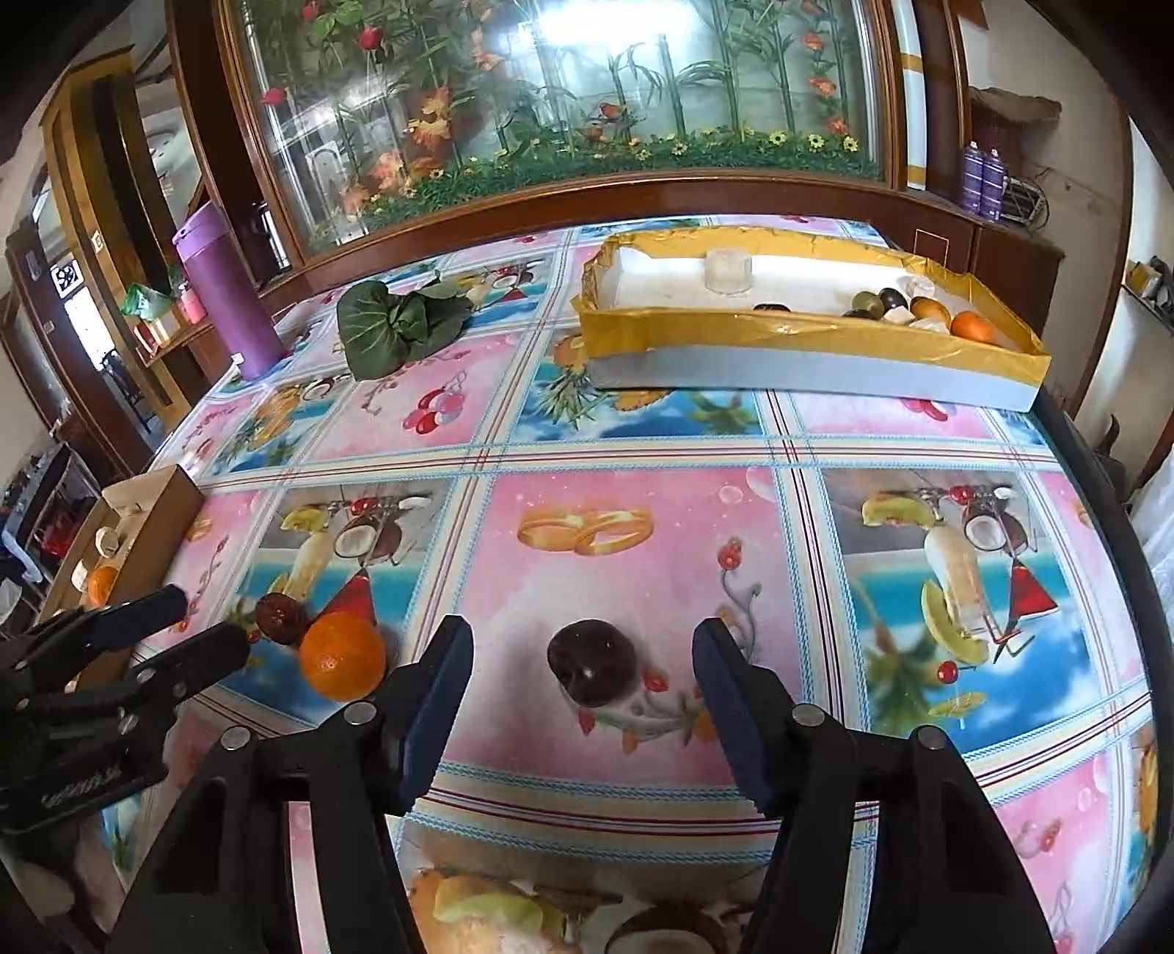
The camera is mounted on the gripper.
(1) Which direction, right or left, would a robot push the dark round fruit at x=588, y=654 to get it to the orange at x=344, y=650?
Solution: Left
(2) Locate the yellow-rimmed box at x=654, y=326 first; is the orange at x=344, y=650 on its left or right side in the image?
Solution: Left
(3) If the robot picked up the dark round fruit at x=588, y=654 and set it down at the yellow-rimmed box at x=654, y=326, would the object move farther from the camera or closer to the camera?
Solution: Farther
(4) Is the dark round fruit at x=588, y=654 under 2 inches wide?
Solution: Yes
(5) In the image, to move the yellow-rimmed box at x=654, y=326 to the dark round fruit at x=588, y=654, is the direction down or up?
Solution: Down
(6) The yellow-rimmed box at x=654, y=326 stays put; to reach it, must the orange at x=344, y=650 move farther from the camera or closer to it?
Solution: Farther
